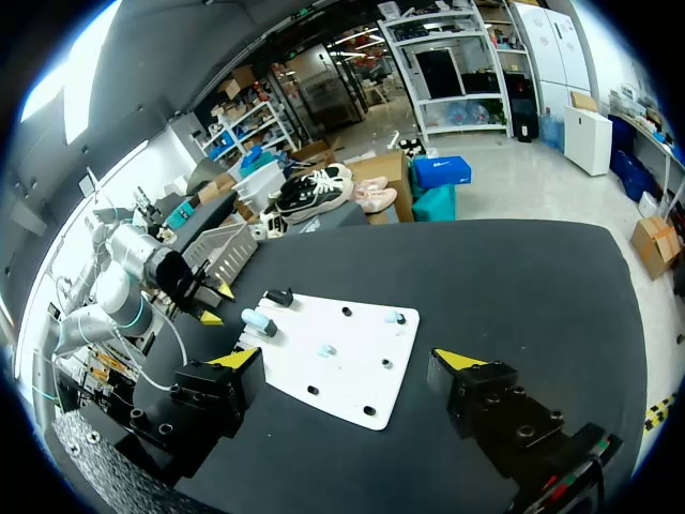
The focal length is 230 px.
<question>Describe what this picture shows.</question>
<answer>A wide-angle view of a cluttered workshop shows black gripper jaws with yellow tips over a dark table holding a white board with holes and small pegs, with a robot arm, shoes, boxes and shelves around it.</answer>
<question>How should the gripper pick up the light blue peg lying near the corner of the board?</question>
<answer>Close the jaws gently across its narrow sides and lift it straight up.</answer>
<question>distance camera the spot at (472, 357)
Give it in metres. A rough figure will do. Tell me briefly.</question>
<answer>About 0.22 m.</answer>
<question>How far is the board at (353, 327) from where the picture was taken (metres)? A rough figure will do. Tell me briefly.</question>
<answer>I'd estimate 0.30 m.</answer>
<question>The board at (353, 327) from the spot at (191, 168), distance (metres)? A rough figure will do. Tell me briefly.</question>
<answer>Around 5.33 m.</answer>
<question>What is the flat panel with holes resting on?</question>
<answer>It is resting on the dark tabletop.</answer>
